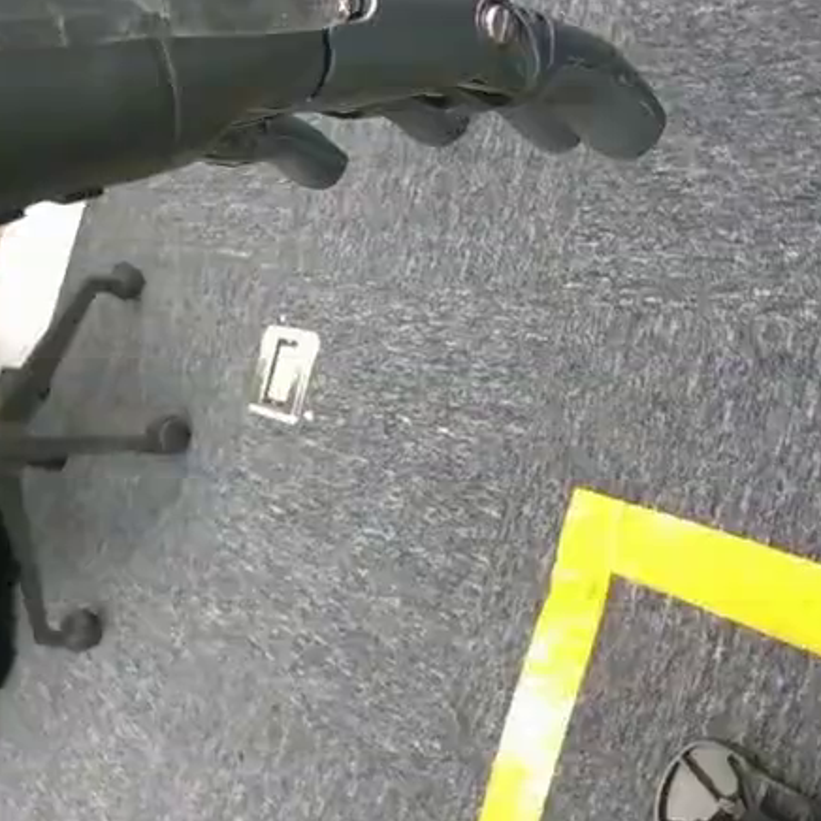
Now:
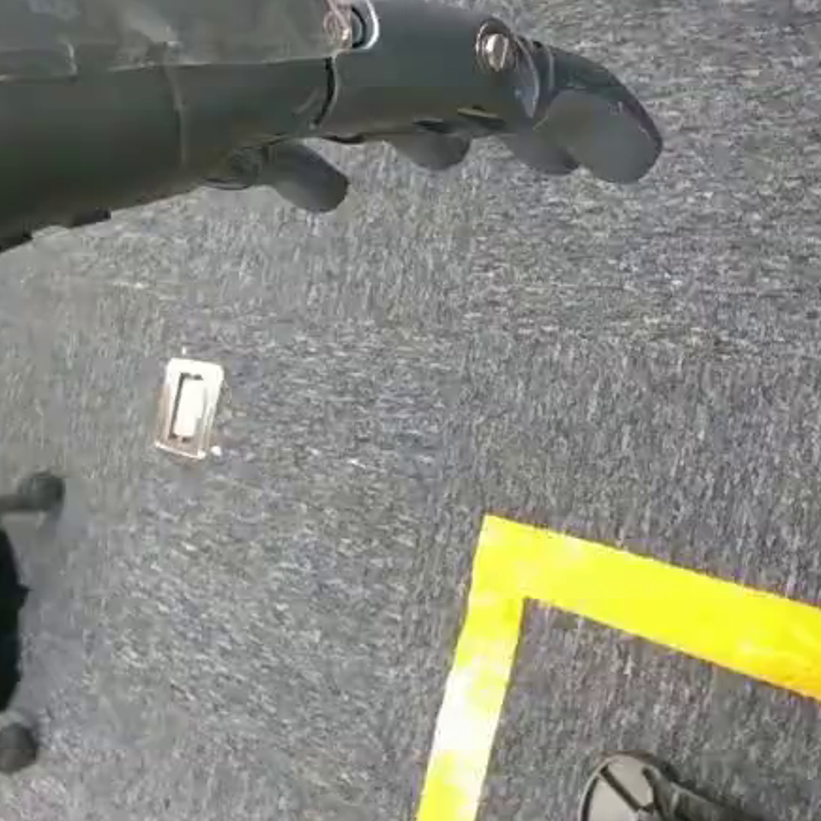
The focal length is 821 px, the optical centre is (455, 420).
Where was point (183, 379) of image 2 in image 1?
[280, 345]
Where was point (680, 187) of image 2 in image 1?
[801, 154]
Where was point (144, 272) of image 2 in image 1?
[248, 240]
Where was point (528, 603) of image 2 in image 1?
[614, 580]
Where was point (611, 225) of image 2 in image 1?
[722, 194]
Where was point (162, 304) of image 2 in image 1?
[264, 272]
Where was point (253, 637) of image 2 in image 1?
[333, 600]
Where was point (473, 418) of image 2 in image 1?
[568, 390]
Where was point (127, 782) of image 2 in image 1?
[204, 734]
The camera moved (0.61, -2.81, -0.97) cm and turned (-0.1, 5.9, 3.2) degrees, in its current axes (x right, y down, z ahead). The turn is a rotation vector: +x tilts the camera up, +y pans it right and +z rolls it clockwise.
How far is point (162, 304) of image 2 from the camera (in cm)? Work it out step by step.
Same point in image 1: (264, 272)
Lens distortion: small
With the camera's turn undone = (264, 272) rotated by (0.1, -5.9, -3.2) degrees = (164, 280)
Parallax in y = 280 - 304 = -24 px
Pixels from centre = 280 - 420 = -140 px
Depth = (focal length * move down - pixels from centre * move ahead) / parallax = (821 * (-2.81) - (-140) * (-0.97)) / (-24) = (-2307.01 - 135.8) / (-24) = -2442.81 / (-24) = 101.8 cm
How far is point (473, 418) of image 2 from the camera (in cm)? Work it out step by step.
Same point in image 1: (568, 390)
Lens distortion: small
With the camera's turn undone = (568, 390) rotated by (0.1, -5.9, -3.2) degrees = (481, 385)
Parallax in y = 385 - 418 = -33 px
Pixels from centre = 385 - 420 = -35 px
Depth = (focal length * move down - pixels from centre * move ahead) / parallax = (821 * (-2.81) - (-35) * (-0.97)) / (-33) = (-2307.01 - 33.95) / (-33) = -2340.96 / (-33) = 70.9 cm
